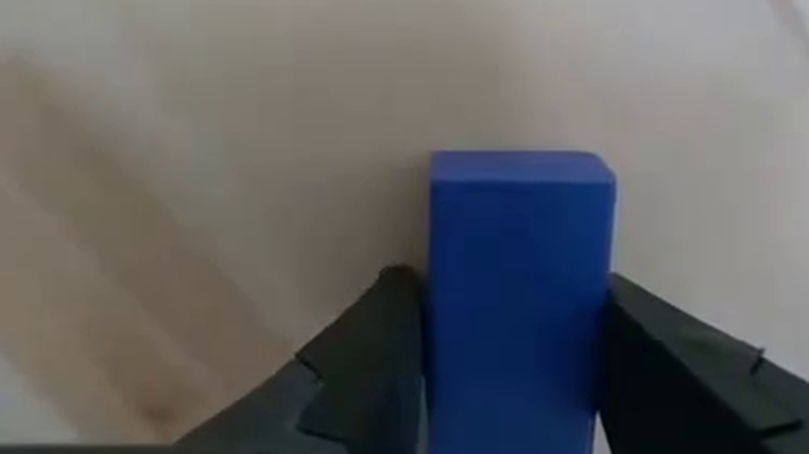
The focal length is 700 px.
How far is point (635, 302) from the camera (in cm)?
9.3
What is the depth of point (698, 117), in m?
0.105
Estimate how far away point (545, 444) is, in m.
0.099
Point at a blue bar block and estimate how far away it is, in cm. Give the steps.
Location: (523, 205)
Endpoints: (430, 356), (594, 359)
Size in pixels = √((594 − 430)² + (359 − 356)²) = 164 px
Actual size ≈ 2.2 cm
Depth = focal length × actual size / size in pixels = 700 × 2.2 / 164 = 9.4 cm
